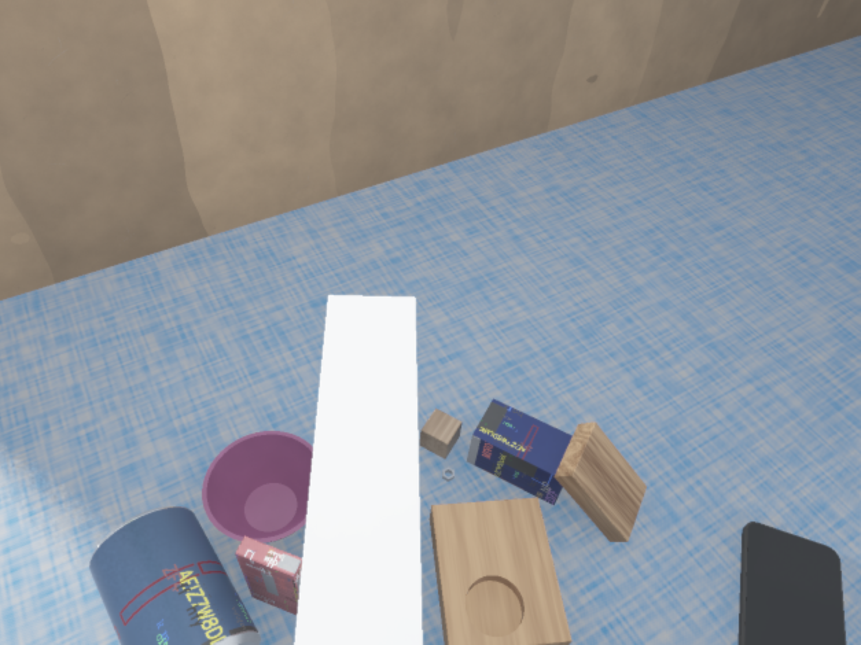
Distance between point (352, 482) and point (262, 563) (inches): 5
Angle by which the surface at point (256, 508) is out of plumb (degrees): 90
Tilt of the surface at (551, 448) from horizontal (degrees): 0
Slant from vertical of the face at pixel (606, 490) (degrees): 49
